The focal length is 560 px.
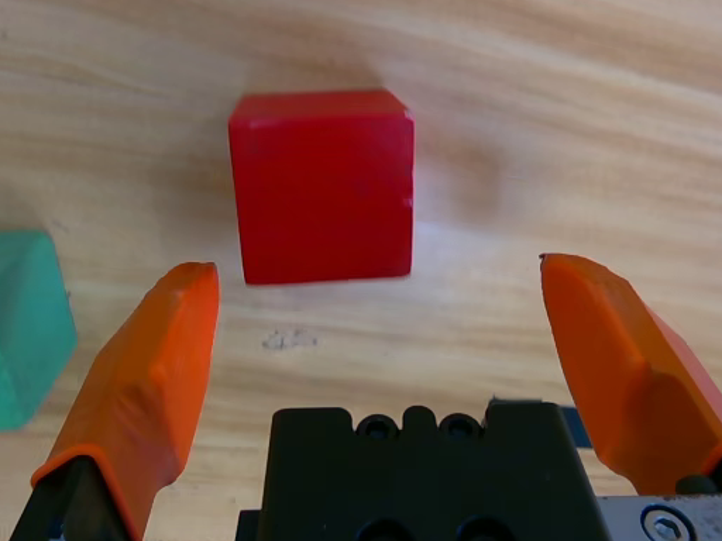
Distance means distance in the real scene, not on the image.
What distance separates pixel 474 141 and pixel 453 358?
0.251ft

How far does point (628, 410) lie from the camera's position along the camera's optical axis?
0.333ft

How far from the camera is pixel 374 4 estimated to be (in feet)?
0.471

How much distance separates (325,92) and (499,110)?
2.01 inches

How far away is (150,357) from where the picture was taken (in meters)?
0.097

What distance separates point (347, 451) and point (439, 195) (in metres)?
0.108

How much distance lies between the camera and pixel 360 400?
20.0 centimetres

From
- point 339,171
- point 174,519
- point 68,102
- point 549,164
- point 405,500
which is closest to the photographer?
point 405,500

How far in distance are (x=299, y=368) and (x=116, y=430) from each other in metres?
0.107

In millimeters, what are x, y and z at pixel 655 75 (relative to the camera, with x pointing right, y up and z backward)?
(86, 57, -160)

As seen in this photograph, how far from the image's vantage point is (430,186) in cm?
16.8

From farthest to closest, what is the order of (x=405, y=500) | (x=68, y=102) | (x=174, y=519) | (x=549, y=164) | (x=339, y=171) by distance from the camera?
1. (x=174, y=519)
2. (x=549, y=164)
3. (x=68, y=102)
4. (x=339, y=171)
5. (x=405, y=500)

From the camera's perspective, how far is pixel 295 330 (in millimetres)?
185

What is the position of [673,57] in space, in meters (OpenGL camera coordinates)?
(0.090, 0.062, -0.159)

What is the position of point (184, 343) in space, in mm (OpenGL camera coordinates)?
(-35, -14, -109)

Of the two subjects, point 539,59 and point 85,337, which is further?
point 85,337

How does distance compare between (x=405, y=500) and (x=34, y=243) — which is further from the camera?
(x=34, y=243)

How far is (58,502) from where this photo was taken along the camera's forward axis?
0.074 m

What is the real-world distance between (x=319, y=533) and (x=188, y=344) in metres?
0.056

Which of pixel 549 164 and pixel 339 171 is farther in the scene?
pixel 549 164

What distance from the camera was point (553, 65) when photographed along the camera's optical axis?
15.6 centimetres

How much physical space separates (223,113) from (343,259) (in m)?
0.058

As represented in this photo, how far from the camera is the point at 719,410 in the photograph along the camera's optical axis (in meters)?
0.088
